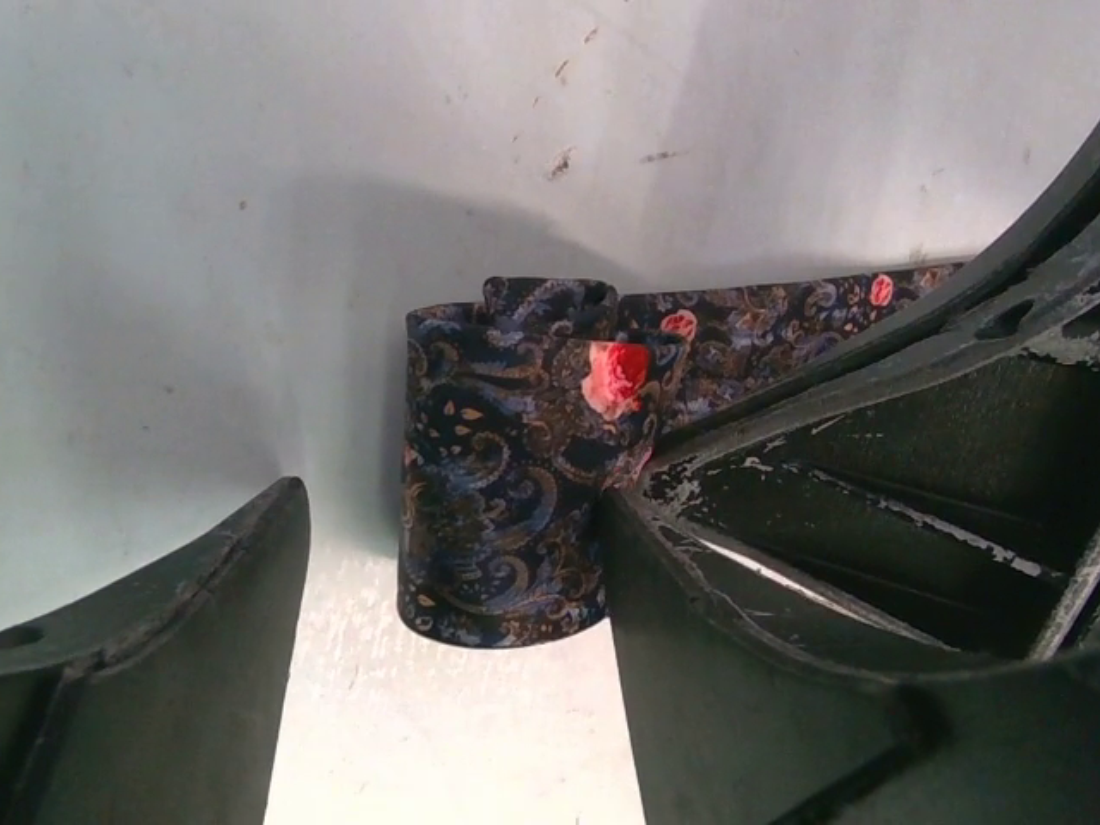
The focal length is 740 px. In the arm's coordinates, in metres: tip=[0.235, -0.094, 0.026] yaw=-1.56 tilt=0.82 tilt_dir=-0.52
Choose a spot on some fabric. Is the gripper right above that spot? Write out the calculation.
Fabric: pixel (559, 370)
Going straight down, the gripper lands at: (448, 501)
Gap right in the image ≈ 0.012 m
Gap up in the image ≈ 0.028 m
Image right, in the arm's axes = (cos(yaw), sin(yaw)) = (cos(-1.56), sin(-1.56)) = (0.011, -1.000)
Image up, in the arm's axes = (-sin(yaw), cos(yaw)) = (1.000, 0.011)
Move = gap right · image right + gap up · image up = 0.012 · (0.011, -1.000) + 0.028 · (1.000, 0.011) = (0.028, -0.012) m
New position = tip + move = (0.235, -0.094) + (0.028, -0.012) = (0.263, -0.106) m
Distance to move = √(0.028² + (-0.012)²) = 0.030 m
Lined up (within 0.02 m)? 0.030 ≥ 0.02, so no
